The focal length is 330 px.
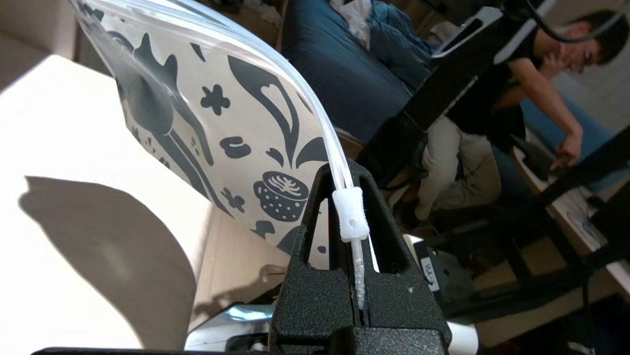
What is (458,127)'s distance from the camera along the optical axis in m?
1.675

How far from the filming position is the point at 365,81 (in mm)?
1496

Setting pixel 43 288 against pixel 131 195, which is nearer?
pixel 43 288

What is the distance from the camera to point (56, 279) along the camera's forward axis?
0.709ft

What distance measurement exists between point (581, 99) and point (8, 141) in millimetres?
2484

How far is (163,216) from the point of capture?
0.291 meters

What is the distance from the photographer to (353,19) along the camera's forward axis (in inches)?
78.33

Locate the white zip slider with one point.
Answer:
(350, 213)

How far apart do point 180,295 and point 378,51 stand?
1941 mm

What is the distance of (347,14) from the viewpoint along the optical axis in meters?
2.039

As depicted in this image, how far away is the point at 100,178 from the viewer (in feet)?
0.929

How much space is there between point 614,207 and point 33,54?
1.483 m

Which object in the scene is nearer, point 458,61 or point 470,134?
point 458,61

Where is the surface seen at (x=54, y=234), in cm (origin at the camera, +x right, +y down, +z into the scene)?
(-19.0, 4.2, 23.4)

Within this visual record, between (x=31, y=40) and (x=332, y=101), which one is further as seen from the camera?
(x=332, y=101)

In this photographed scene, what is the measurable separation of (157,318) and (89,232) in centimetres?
8.5

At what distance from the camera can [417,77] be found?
1.962 meters

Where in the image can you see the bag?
[219, 122]

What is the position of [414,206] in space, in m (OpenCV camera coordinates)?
(0.540, 0.157, 1.764)
